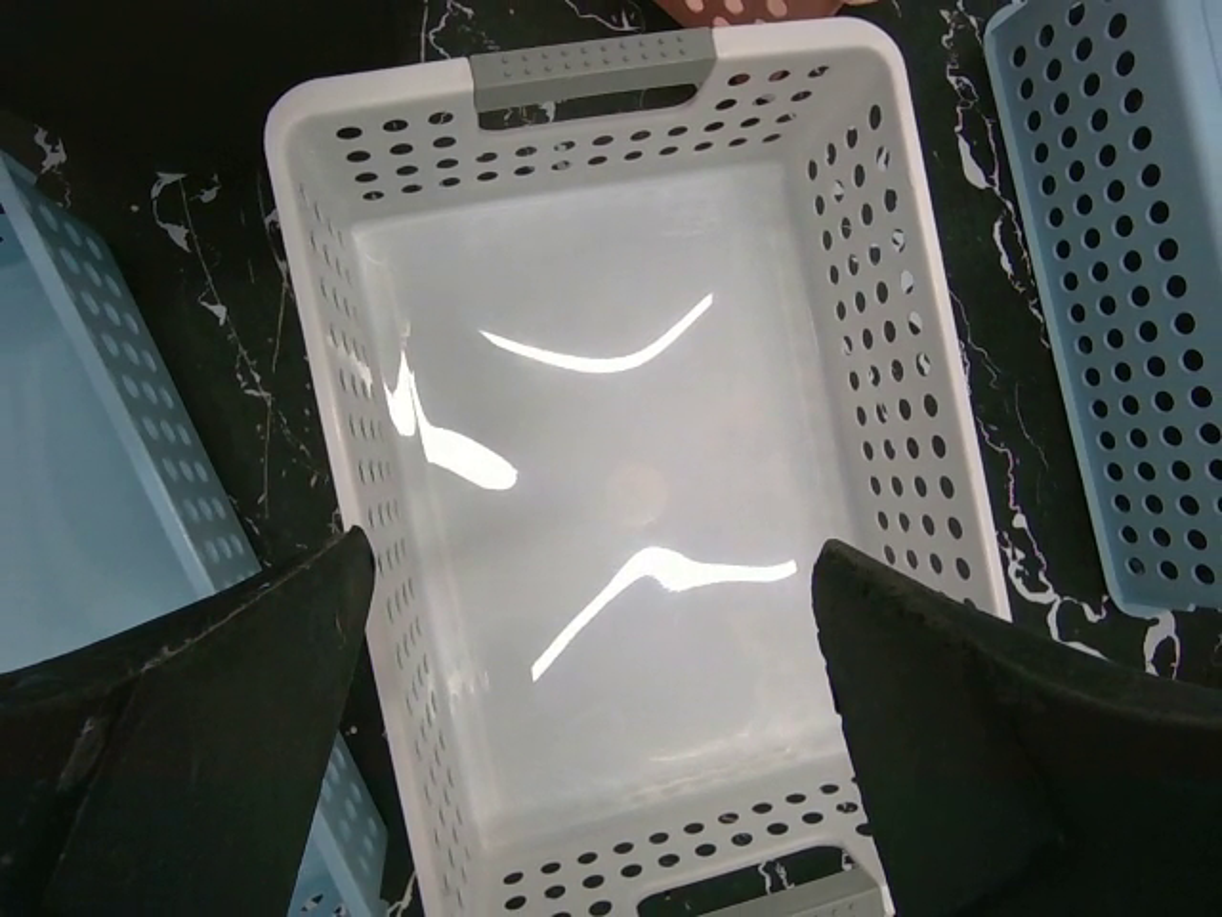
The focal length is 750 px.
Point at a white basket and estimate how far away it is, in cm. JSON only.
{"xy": [625, 348], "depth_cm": 31.8}
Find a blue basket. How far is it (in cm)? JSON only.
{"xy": [1104, 85], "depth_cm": 29.5}
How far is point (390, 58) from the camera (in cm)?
29.4
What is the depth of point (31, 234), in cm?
20.9
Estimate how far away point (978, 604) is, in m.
0.26
